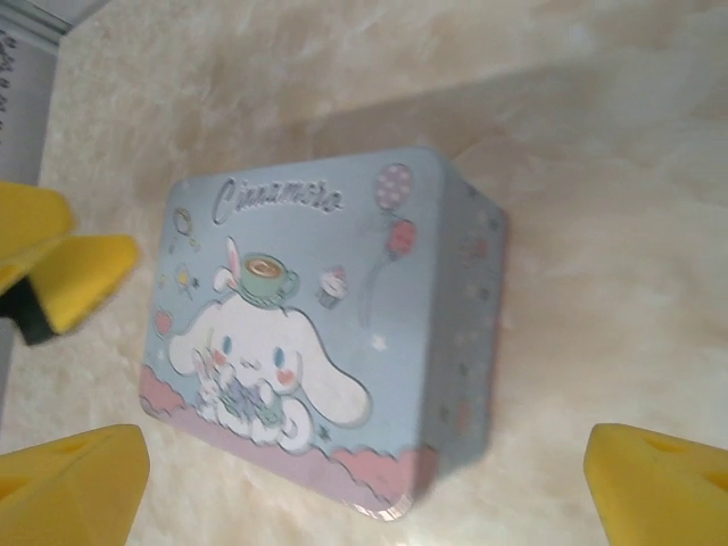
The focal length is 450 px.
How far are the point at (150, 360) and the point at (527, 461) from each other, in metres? Close to 0.195m.
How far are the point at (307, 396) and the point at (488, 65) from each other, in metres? Close to 0.185m.
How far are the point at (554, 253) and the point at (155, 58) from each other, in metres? Close to 0.432m.
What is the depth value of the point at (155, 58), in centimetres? Depth: 44.0cm.
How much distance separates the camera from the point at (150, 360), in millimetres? Roughly 241mm.
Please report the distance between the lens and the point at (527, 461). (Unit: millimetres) It's 193mm away.
